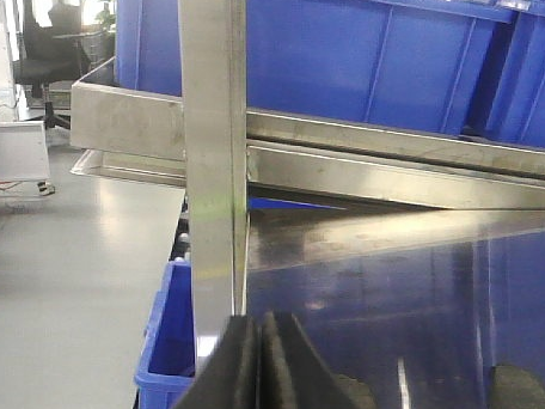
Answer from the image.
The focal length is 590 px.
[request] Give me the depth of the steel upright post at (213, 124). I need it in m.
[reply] Estimated at 0.601 metres.
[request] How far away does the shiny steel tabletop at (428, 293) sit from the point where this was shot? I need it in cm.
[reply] Approximately 48.2 centimetres.
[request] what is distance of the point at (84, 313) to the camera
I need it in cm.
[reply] Roughly 188.9 centimetres.
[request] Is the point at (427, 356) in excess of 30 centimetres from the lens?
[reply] yes
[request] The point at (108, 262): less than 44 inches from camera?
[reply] no
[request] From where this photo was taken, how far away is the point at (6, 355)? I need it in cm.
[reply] The depth is 167.1 centimetres.
